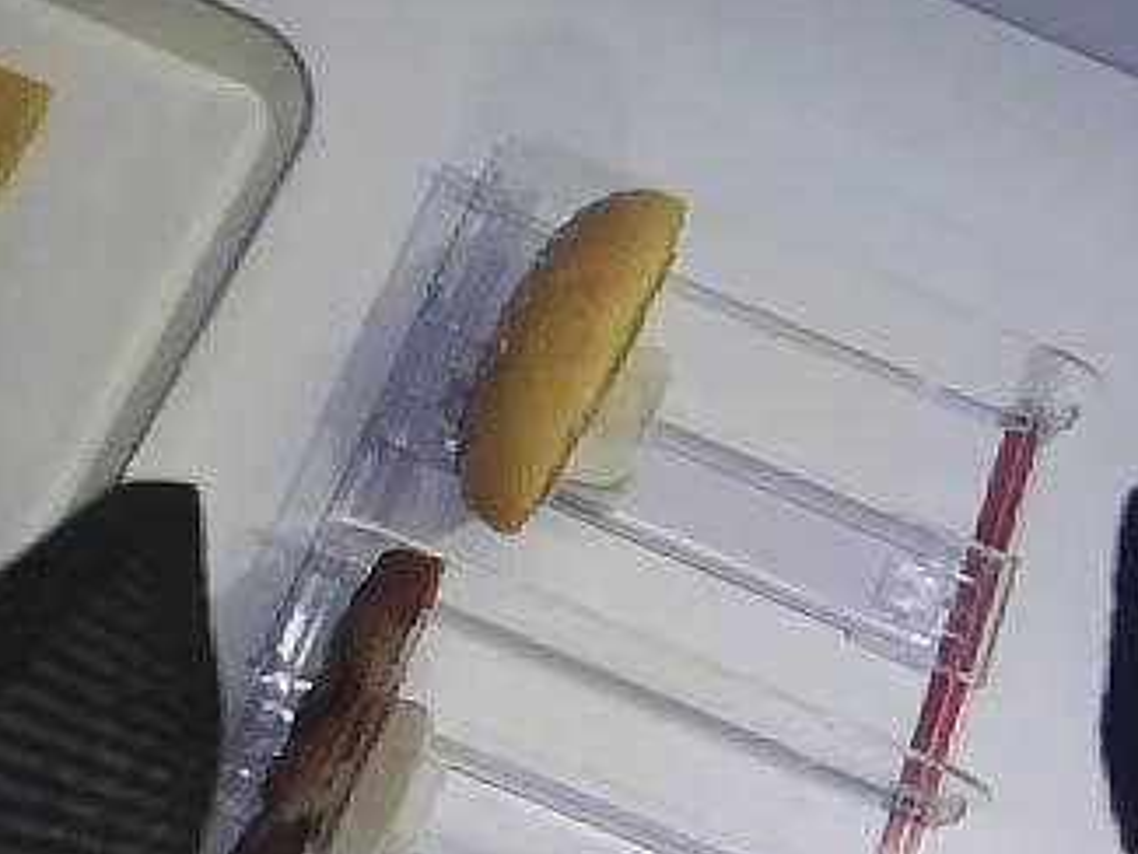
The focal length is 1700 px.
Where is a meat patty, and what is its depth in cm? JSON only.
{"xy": [334, 743], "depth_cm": 35.5}
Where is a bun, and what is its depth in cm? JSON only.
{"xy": [569, 355], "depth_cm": 39.0}
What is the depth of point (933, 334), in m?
0.510
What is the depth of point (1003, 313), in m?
0.516
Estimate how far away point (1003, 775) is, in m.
0.467
